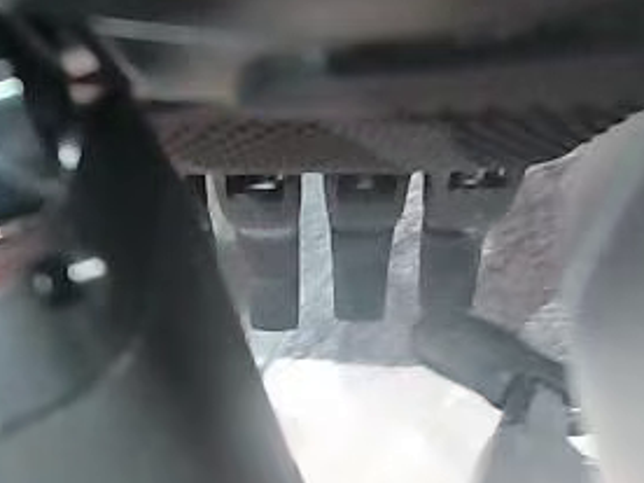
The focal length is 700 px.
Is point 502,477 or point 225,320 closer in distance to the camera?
point 225,320

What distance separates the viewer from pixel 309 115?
0.225 feet

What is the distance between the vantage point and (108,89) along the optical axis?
0.067 m

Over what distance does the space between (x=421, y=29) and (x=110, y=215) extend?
0.030 m

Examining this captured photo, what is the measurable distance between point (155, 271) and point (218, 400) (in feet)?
0.054

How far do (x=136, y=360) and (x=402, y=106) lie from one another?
3.4cm

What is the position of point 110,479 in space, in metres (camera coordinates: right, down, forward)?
(-0.021, 0.023, 0.065)

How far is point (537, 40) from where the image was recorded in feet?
0.200

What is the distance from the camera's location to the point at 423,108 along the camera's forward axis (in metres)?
0.068

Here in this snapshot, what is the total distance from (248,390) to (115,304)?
0.072 feet

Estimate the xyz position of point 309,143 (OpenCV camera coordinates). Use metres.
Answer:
(-0.002, -0.011, 0.086)

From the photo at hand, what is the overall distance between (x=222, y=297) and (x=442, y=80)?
3.0 cm

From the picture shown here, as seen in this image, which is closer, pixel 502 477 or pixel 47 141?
pixel 47 141

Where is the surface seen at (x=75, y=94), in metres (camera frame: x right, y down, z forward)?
(-0.022, -0.013, 0.064)

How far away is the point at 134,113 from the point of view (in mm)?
69

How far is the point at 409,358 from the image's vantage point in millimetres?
692

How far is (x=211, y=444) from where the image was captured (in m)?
0.072

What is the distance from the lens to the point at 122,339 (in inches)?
2.44

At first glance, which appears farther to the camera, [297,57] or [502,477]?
[502,477]

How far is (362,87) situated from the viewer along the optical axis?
0.064 m

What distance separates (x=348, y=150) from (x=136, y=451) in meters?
0.044
